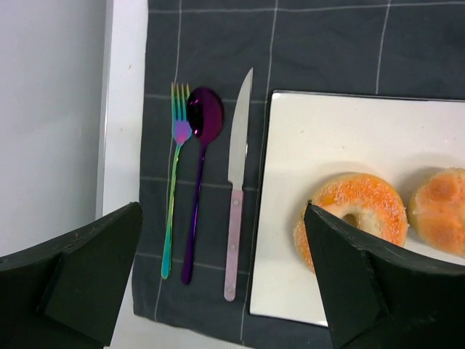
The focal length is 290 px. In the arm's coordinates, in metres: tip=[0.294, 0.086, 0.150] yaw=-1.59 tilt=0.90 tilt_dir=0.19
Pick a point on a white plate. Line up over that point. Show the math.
White plate: at (323, 136)
Where the gripper would land: (262, 193)
Error right in the picture ≈ 0.056 m
Error up in the picture ≈ 0.052 m
Picture right, in the arm's axes = (cos(yaw), sin(yaw)) = (cos(-1.59), sin(-1.59)) = (-0.019, -1.000)
Picture up, in the arm's axes = (-sin(yaw), cos(yaw)) = (1.000, -0.019)
Move = error right × picture right + error up × picture up = 0.056 × (-0.019, -1.000) + 0.052 × (1.000, -0.019) = (0.051, -0.057) m
Goal = tip + move = (0.294, 0.086) + (0.051, -0.057) = (0.345, 0.029) m
Distance to move = √(0.051² + (-0.057)²) = 0.076 m
Already lined up (within 0.02 m)? 0.076 ≥ 0.02, so no
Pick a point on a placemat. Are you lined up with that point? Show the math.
Placemat: at (396, 47)
Where the gripper would land: (262, 193)
Error right in the picture ≈ 0.119 m
Error up in the picture ≈ 0.126 m
Picture right, in the arm's axes = (cos(yaw), sin(yaw)) = (cos(-1.59), sin(-1.59)) = (-0.019, -1.000)
Picture up, in the arm's axes = (-sin(yaw), cos(yaw)) = (1.000, -0.019)
Move = error right × picture right + error up × picture up = 0.119 × (-0.019, -1.000) + 0.126 × (1.000, -0.019) = (0.124, -0.121) m
Goal = tip + move = (0.294, 0.086) + (0.124, -0.121) = (0.418, -0.035) m
Distance to move = √(0.124² + (-0.121)²) = 0.173 m
Lined up (within 0.02 m)? 0.173 ≥ 0.02, so no
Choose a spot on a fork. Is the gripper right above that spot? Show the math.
Fork: at (182, 131)
Where the gripper would land: (262, 193)
Error right in the picture ≈ -0.086 m
Error up in the picture ≈ 0.064 m
Picture right, in the arm's axes = (cos(yaw), sin(yaw)) = (cos(-1.59), sin(-1.59)) = (-0.019, -1.000)
Picture up, in the arm's axes = (-sin(yaw), cos(yaw)) = (1.000, -0.019)
Move = error right × picture right + error up × picture up = -0.086 × (-0.019, -1.000) + 0.064 × (1.000, -0.019) = (0.066, 0.085) m
Goal = tip + move = (0.294, 0.086) + (0.066, 0.085) = (0.360, 0.171) m
Distance to move = √(0.066² + 0.085²) = 0.108 m
Lined up (within 0.02 m)? 0.108 ≥ 0.02, so no
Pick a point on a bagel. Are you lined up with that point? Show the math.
Bagel: at (437, 206)
Where the gripper would land: (262, 193)
Error right in the picture ≈ 0.137 m
Error up in the picture ≈ -0.008 m
Picture right, in the arm's axes = (cos(yaw), sin(yaw)) = (cos(-1.59), sin(-1.59)) = (-0.019, -1.000)
Picture up, in the arm's axes = (-sin(yaw), cos(yaw)) = (1.000, -0.019)
Move = error right × picture right + error up × picture up = 0.137 × (-0.019, -1.000) + (-0.008) × (1.000, -0.019) = (-0.011, -0.137) m
Goal = tip + move = (0.294, 0.086) + (-0.011, -0.137) = (0.283, -0.051) m
Distance to move = √((-0.011)² + (-0.137)²) = 0.137 m
Lined up (within 0.02 m)? 0.137 ≥ 0.02, so no
